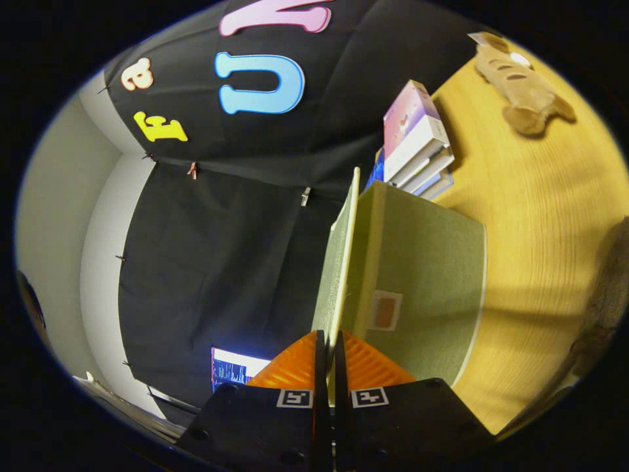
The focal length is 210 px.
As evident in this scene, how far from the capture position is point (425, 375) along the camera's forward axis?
148 millimetres

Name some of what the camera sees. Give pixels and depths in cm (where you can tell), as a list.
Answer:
- storage box lid (339, 262)
- black cloth wall (220, 262): 106.4 cm
- tan plush toy (517, 82)
- wooden tabletop (534, 216)
- lit screen (233, 370): 81.5 cm

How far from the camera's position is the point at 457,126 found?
286 mm

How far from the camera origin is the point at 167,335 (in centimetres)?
92.3

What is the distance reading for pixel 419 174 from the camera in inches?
11.91

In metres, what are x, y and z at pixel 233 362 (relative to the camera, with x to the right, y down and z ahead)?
(-0.414, 0.703, 0.826)

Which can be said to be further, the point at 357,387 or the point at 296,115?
the point at 296,115

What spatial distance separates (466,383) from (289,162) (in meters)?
1.154

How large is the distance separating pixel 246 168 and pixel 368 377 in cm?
127.2

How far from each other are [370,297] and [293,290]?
0.913 meters

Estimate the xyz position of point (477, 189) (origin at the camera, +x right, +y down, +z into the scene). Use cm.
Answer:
(23.4, -8.2, 24.0)

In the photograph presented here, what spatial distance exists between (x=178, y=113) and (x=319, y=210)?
94.7 cm

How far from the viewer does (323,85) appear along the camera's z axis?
49.3 cm

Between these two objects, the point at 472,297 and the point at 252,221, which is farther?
the point at 252,221

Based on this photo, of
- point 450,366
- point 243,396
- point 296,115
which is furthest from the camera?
point 296,115

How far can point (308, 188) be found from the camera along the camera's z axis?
3.801 feet

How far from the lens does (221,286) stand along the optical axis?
102.6 centimetres

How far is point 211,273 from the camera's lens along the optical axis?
1045mm
